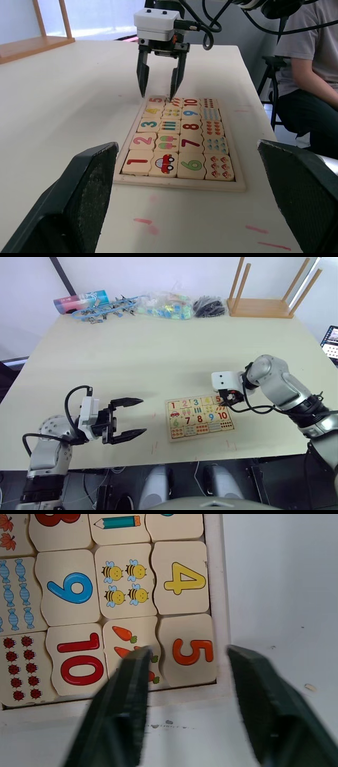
* **foreground pick, the spot at (132,238) vs the person at (306,79):** spot at (132,238)
* **larger camera distance the spot at (91,183) or the spot at (124,151):** spot at (124,151)
* **the spot at (298,86) camera range (centimetres):** 96.1
* **depth to the spot at (227,112) (centimetres):** 32.2
* **sensor-to-spot at (208,104) distance (centimetres):** 33.4
* **the spot at (66,17) range from camera (centimetres):** 72.8
* **line length the person at (306,79) to the spot at (298,86) (centimetres):** 5.9
